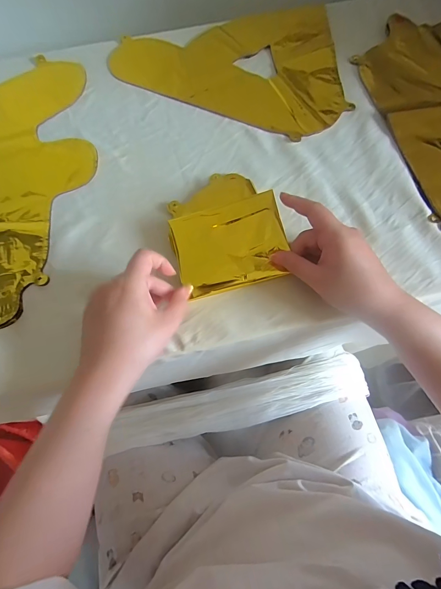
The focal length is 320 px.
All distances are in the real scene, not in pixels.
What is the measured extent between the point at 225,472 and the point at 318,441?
0.15 m

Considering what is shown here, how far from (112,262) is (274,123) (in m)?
0.31

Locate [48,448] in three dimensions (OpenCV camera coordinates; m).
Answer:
(-0.151, 0.136, 0.273)

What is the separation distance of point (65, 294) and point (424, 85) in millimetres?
594

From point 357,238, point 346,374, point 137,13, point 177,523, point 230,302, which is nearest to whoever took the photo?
point 357,238

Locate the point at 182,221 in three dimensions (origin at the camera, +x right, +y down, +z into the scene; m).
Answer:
(-0.044, -0.086, 0.375)

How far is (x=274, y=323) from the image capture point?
0.36 metres

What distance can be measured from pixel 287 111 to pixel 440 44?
28.3 cm

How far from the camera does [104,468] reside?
489 millimetres

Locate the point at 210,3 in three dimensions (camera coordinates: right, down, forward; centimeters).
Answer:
(-2.2, -61.5, 69.0)

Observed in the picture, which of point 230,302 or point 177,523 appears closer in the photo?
point 230,302

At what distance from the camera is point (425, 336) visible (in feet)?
0.98

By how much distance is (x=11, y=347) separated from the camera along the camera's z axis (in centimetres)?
34.4

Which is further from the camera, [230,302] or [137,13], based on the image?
[137,13]

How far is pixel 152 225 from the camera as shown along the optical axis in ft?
1.30

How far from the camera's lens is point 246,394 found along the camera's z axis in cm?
52.8

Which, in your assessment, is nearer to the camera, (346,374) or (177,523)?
(177,523)

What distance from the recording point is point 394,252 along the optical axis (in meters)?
0.38

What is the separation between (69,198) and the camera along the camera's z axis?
0.42 m

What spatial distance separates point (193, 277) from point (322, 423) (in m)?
0.33

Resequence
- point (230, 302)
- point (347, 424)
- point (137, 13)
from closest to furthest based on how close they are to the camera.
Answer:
point (230, 302)
point (347, 424)
point (137, 13)

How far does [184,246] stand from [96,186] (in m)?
0.17

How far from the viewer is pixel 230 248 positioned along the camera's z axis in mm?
367
